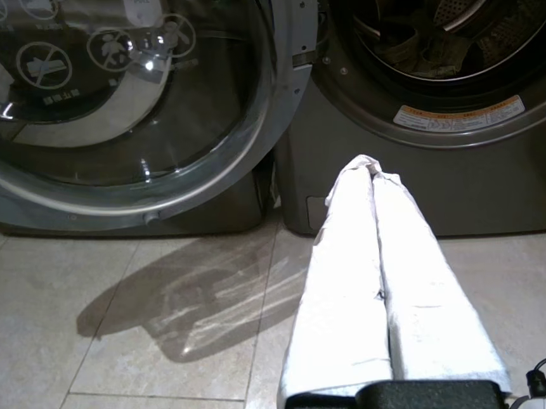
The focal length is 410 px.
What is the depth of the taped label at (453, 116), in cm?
77.0
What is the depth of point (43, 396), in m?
0.77
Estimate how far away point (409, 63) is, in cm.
83.7
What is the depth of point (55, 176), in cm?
54.8
